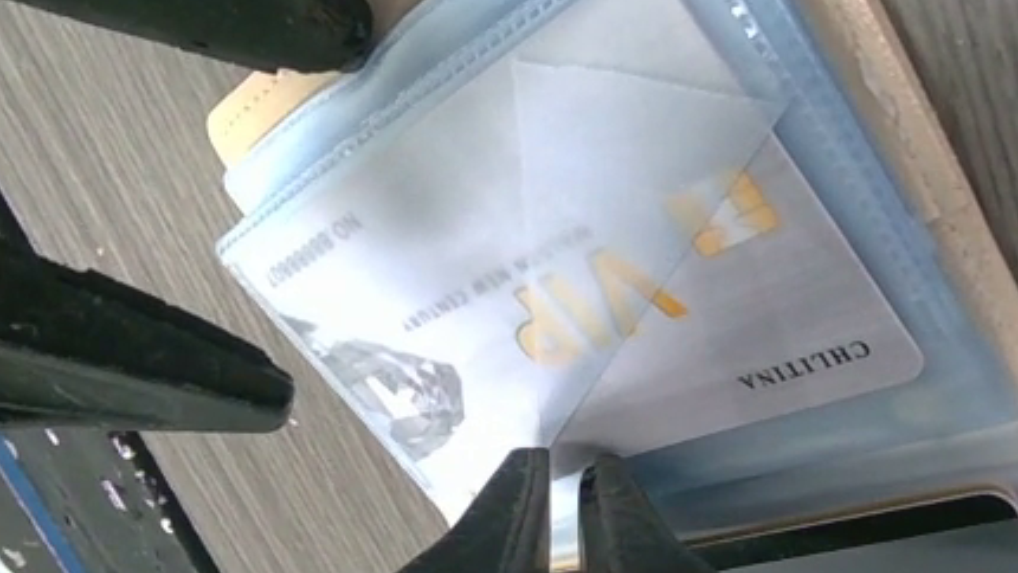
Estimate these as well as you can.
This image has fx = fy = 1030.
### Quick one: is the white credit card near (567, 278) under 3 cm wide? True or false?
False.

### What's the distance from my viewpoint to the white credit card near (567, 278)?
13.0 cm.

